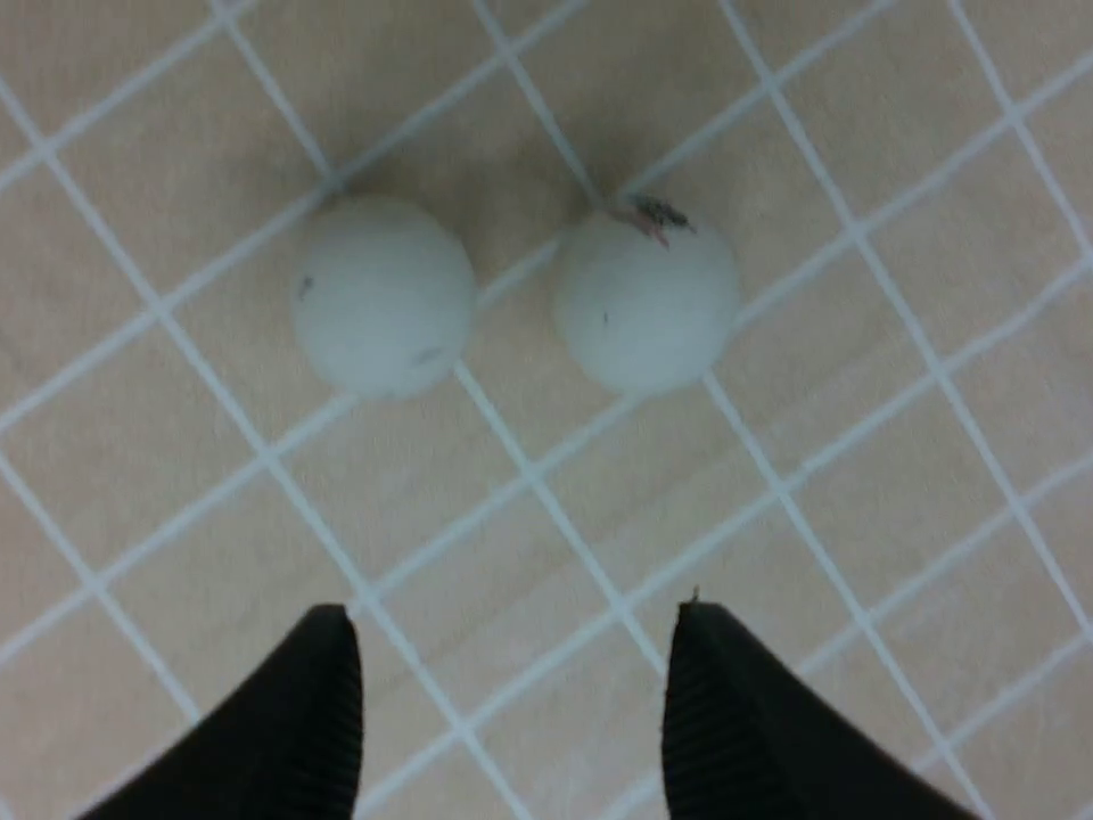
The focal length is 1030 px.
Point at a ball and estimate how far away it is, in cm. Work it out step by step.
Position in the image: (387, 280)
Opposite edges: (362, 396), (407, 202)
Size in pixels = √((407 − 362)² + (396 − 202)²) = 199 px
Physical size ≈ 4.0 cm
Depth = focal length × physical size ÷ size in pixels = 1030 × 4.0 ÷ 199 = 20.7 cm
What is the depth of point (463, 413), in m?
0.240
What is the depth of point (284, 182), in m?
0.229
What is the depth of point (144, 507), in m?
0.234
